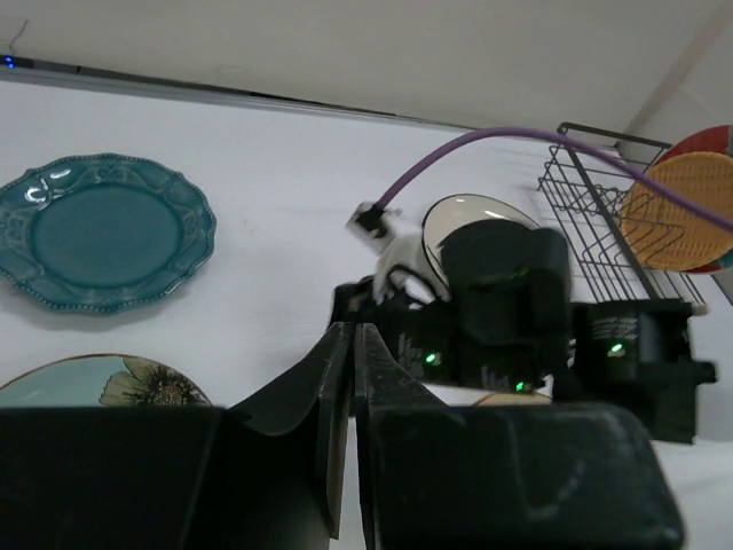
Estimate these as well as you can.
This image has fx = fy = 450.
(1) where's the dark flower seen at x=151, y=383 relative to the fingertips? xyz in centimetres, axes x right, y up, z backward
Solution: (-17.7, -6.9, -22.5)
